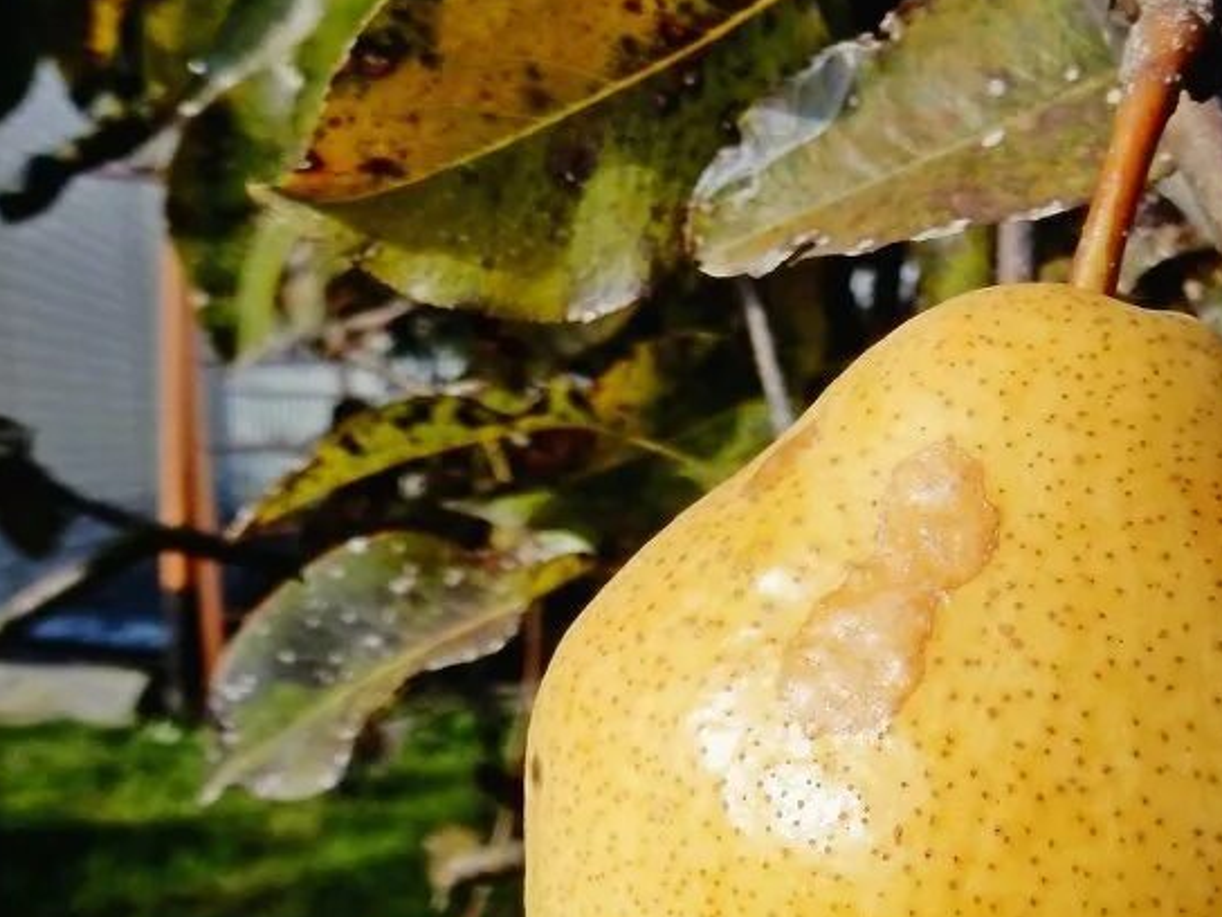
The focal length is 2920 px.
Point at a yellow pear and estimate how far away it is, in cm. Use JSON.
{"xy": [967, 812], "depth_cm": 21.3}
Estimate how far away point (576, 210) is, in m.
0.262
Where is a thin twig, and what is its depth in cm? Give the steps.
Position in the image: (764, 356)
Opposite edges: (746, 277), (787, 430)
Size in pixels = √((787 - 746)² + (430 - 277)²) = 158 px
Actual size ≈ 1.7 cm
Depth = focal length × actual size / size in pixels = 2920 × 1.7 / 158 = 31.4 cm
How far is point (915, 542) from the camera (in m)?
0.223
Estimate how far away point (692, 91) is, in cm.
26.7
